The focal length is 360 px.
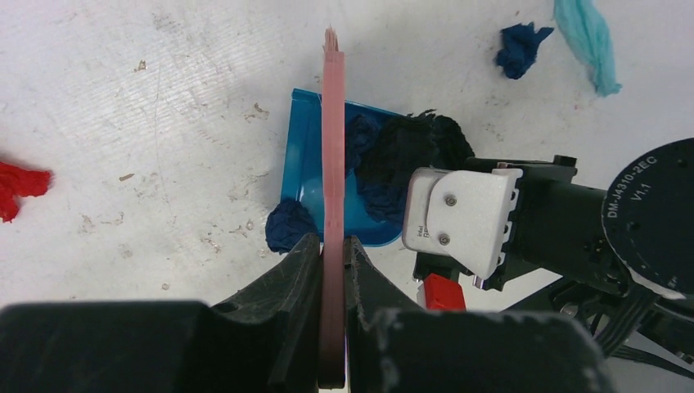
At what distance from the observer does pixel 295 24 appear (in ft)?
0.983

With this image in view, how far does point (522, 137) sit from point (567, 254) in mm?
226

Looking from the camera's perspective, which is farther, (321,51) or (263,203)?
(263,203)

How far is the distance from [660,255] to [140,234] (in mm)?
353

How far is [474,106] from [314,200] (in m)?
0.191

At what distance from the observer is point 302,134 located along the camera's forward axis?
321 millimetres

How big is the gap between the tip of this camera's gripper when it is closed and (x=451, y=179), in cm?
6.6

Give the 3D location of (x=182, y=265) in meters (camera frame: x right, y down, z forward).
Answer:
(-0.155, 0.062, 0.336)

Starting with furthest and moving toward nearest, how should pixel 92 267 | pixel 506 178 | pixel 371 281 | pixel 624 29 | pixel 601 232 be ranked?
pixel 624 29, pixel 92 267, pixel 601 232, pixel 506 178, pixel 371 281

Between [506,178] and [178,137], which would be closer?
[506,178]

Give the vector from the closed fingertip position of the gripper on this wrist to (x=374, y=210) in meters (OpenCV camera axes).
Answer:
(0.030, -0.009, 0.155)

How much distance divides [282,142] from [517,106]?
0.252 meters

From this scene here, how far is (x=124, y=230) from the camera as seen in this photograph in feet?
1.028

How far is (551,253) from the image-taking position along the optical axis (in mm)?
209

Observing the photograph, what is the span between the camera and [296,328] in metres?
0.070

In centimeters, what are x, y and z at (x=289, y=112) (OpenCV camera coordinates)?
(-5.0, -8.0, 31.9)

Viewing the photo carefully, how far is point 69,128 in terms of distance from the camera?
0.280 m

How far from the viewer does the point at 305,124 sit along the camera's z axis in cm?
31.9

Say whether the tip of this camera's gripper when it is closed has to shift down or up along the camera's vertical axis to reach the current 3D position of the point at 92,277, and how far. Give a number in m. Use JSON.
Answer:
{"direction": "down", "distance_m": 0.052}

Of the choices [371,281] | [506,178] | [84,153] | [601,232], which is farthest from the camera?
[84,153]

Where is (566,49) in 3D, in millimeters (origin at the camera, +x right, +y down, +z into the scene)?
(236, -161, 373)

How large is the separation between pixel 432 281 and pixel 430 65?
242mm

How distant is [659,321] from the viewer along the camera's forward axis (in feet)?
1.283

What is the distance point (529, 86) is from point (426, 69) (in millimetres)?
122

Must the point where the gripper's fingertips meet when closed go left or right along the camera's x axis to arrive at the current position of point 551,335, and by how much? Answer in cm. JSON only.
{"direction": "right", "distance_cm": 2.5}

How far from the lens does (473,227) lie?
0.560 feet

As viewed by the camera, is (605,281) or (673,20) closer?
(605,281)
